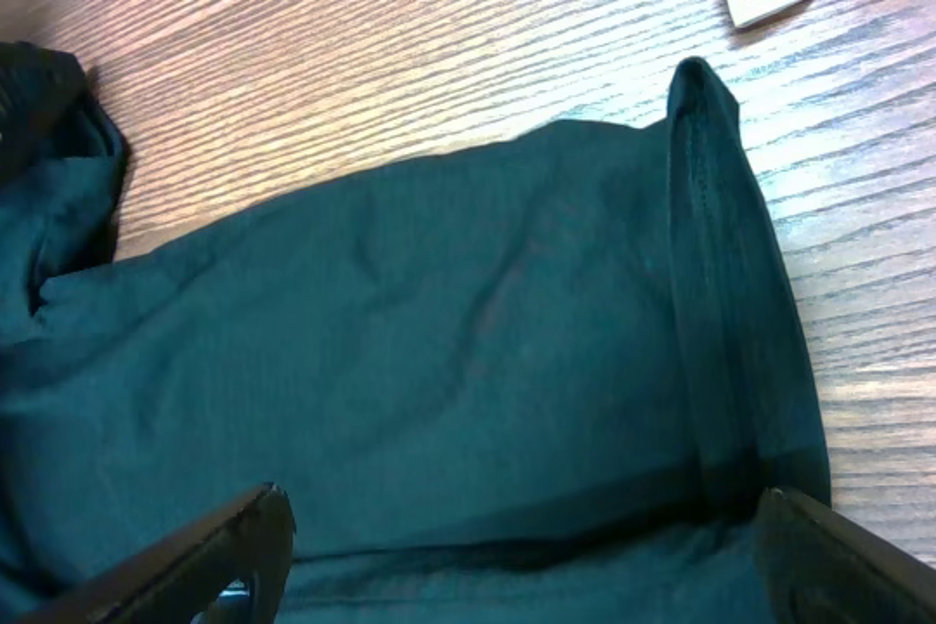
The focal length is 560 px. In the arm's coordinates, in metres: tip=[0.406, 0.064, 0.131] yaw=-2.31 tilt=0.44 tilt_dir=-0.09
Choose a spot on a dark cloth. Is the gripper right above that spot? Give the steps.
Dark cloth: pixel (470, 344)
Where the gripper would land: (616, 370)
Offset right in the image ≈ -0.062 m
Offset up in the image ≈ 0.007 m
Image right, in the arm's axes = (cos(yaw), sin(yaw)) = (cos(-2.31), sin(-2.31)) = (-0.674, -0.739)
Image up, in the arm's axes = (-sin(yaw), cos(yaw)) = (0.739, -0.674)
Move = offset right × image right + offset up × image up = -0.062 × (-0.674, -0.739) + 0.007 × (0.739, -0.674) = (0.047, 0.041) m
Goal = tip + move = (0.406, 0.064) + (0.047, 0.041) = (0.453, 0.105) m
Distance to move = √(0.047² + 0.041²) = 0.062 m
Lined up (within 0.02 m)? 0.062 ≥ 0.02, so no
